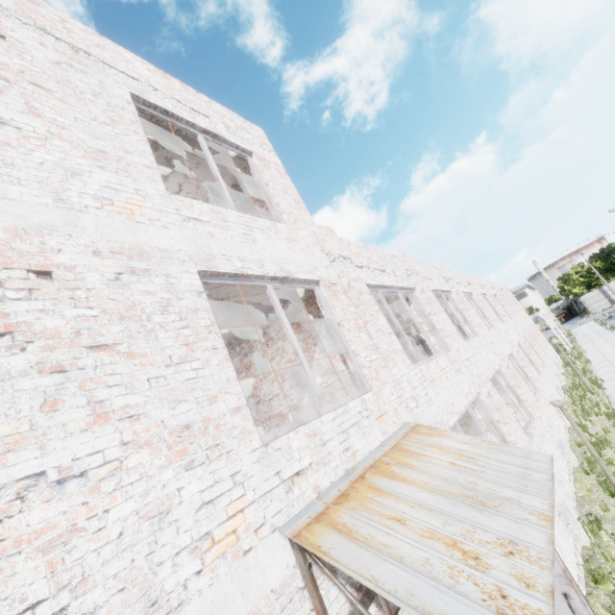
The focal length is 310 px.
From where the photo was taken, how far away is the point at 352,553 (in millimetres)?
2496

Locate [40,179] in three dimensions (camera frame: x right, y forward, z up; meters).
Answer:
(-2.64, 3.04, 1.27)

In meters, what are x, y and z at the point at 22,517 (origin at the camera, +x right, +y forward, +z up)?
(-1.67, 1.80, -1.23)

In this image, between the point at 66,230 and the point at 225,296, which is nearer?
the point at 66,230

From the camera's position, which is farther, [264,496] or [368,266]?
[368,266]

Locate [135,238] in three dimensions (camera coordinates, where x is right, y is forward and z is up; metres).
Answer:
(-1.92, 3.44, 0.77)

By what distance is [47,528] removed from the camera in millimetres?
1846

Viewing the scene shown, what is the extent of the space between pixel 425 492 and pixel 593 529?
8017mm

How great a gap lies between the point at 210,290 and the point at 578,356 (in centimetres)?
3188

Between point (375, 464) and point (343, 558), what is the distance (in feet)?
4.97

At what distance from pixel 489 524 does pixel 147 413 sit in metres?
3.19

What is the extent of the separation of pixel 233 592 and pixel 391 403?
11.6 feet

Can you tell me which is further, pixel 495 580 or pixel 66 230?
pixel 66 230

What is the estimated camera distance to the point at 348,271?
6.43 meters

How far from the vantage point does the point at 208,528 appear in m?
2.41

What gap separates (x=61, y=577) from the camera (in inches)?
70.2

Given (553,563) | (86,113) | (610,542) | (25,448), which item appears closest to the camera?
(25,448)

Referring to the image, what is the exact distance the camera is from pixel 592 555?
23.3 ft

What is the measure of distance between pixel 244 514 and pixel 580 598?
13.1 feet

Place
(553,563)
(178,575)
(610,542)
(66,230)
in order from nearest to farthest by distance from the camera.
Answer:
(178,575) < (553,563) < (66,230) < (610,542)

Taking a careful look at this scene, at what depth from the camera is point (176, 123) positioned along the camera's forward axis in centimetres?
557

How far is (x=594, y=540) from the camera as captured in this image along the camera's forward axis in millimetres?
7504

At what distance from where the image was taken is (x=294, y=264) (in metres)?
5.49
